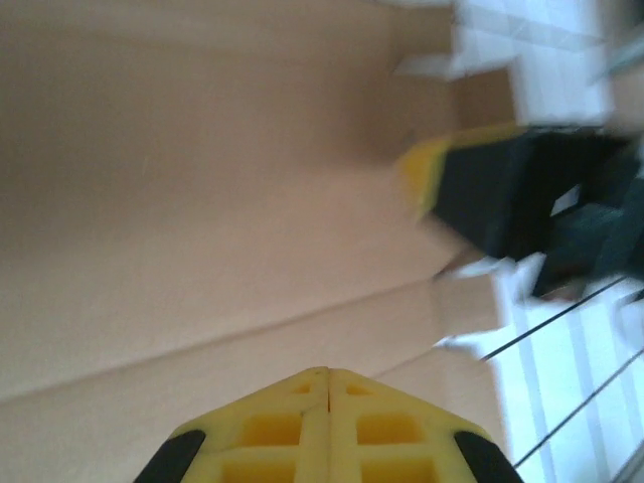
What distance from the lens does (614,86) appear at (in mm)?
529

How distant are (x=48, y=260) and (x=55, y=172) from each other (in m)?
0.038

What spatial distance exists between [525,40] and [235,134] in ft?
1.169

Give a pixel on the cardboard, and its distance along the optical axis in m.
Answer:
[201, 201], 0.208 m

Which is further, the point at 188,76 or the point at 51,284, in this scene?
the point at 188,76

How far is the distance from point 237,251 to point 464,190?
0.119m

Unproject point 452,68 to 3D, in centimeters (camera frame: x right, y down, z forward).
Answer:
(11.3, -14.9, 33.7)

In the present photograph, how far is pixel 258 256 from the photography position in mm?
223

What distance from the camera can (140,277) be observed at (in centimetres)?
18.8

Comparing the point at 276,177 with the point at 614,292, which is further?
the point at 614,292

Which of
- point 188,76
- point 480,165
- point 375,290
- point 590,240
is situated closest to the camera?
point 590,240

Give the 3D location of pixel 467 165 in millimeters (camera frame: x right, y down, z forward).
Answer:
(63, -33, 169)

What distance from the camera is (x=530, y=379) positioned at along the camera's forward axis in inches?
14.06

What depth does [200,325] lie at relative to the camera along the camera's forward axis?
0.661 feet

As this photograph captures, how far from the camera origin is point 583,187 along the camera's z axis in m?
0.163

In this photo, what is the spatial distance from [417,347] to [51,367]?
21.7 cm

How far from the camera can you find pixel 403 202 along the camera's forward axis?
28.9cm

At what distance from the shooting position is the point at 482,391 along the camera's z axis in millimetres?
317
